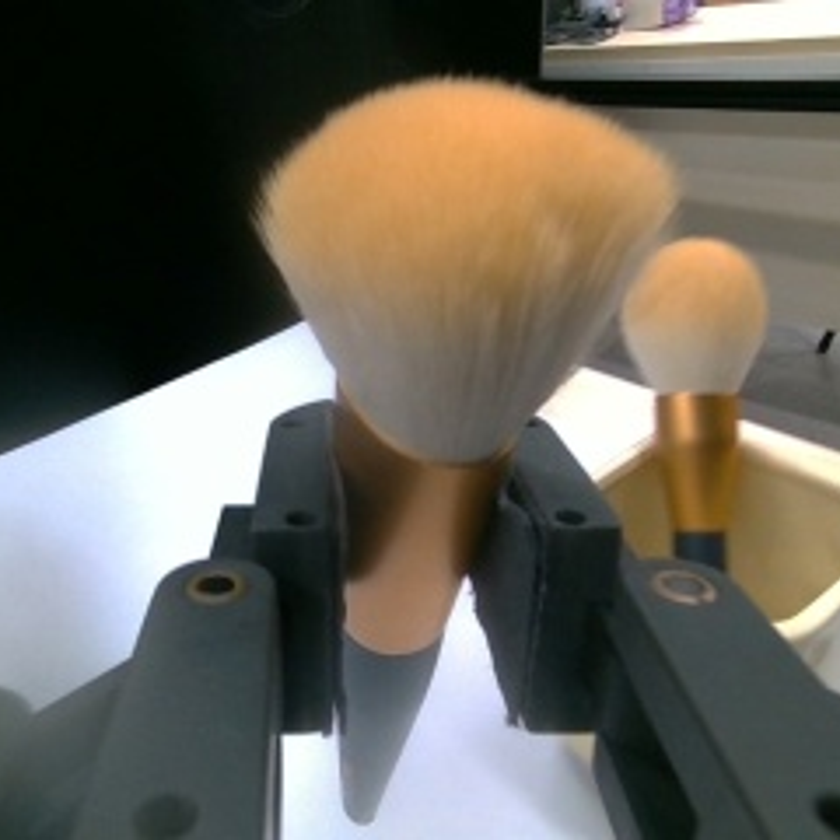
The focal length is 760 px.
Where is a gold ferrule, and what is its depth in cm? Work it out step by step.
Location: (694, 418)
Endpoints: (696, 397), (696, 530)
Size in pixels = 530 − 397 = 133 px
Actual size ≈ 4.3 cm
Depth = focal length × actual size ÷ size in pixels = 760 × 4.3 ÷ 133 = 24.6 cm
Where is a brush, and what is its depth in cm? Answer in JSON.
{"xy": [467, 204], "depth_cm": 6.5}
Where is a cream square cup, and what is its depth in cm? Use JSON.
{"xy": [824, 530], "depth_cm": 24.1}
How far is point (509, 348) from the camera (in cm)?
6.9
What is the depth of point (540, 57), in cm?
122.6
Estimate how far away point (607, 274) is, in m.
0.068
